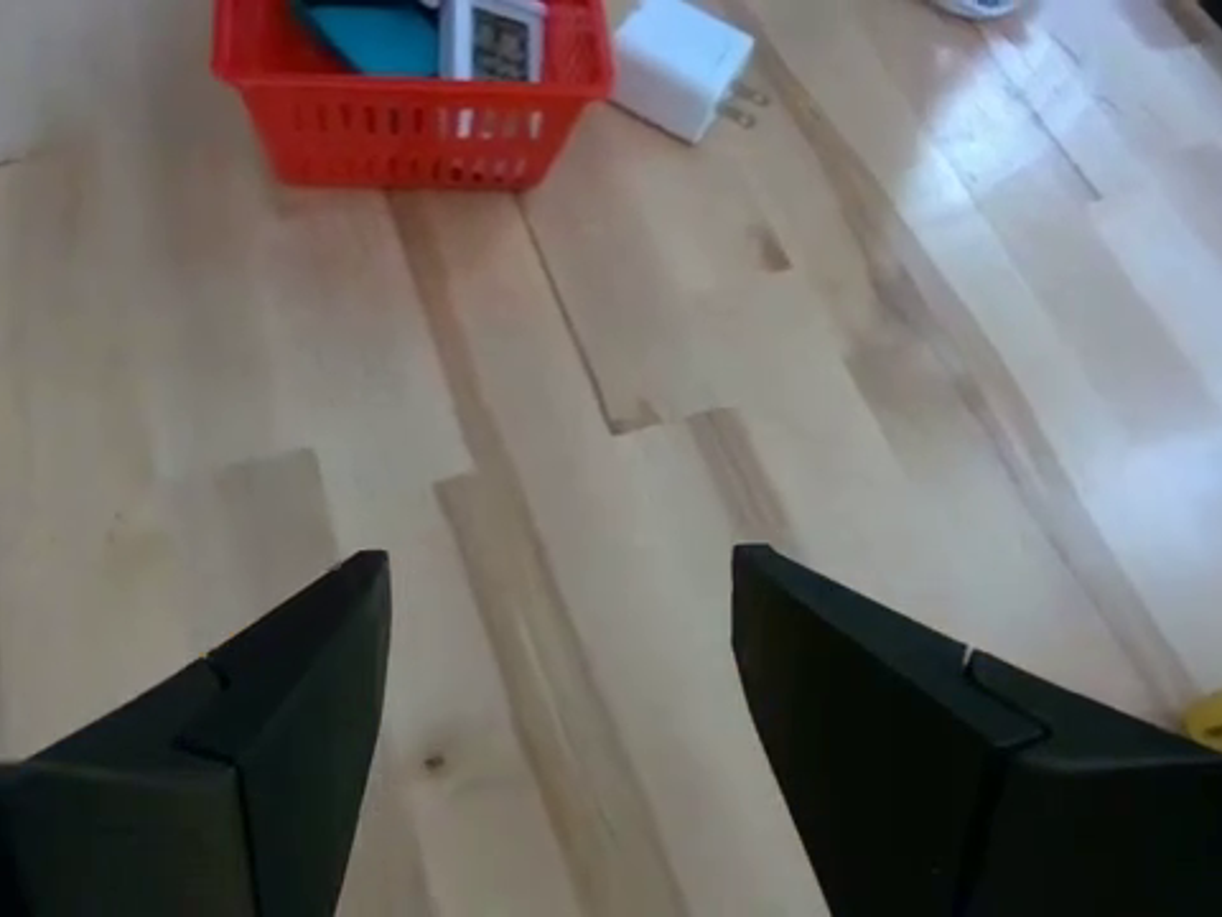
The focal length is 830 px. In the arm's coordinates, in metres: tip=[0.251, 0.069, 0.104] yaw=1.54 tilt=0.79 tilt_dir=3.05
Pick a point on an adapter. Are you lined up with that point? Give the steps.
Adapter: at (683, 49)
Where the gripper would land if lowered straight down: (509, 711)
Error right in the image ≈ 0.059 m
Error up in the image ≈ 0.221 m
Image right, in the arm's axes = (cos(yaw), sin(yaw)) = (cos(1.54), sin(1.54)) = (0.031, 1.000)
Image up, in the arm's axes = (-sin(yaw), cos(yaw)) = (-1.000, 0.031)
Move = error right * image right + error up * image up = 0.059 * (0.031, 1.000) + 0.221 * (-1.000, 0.031) = (-0.219, 0.066) m
Goal = tip + move = (0.251, 0.069) + (-0.219, 0.066) = (0.032, 0.135) m
Distance to move = sqrt((-0.219)^2 + 0.066^2) = 0.229 m
Lined up (within 0.02 m)? 0.229 >= 0.02, so no
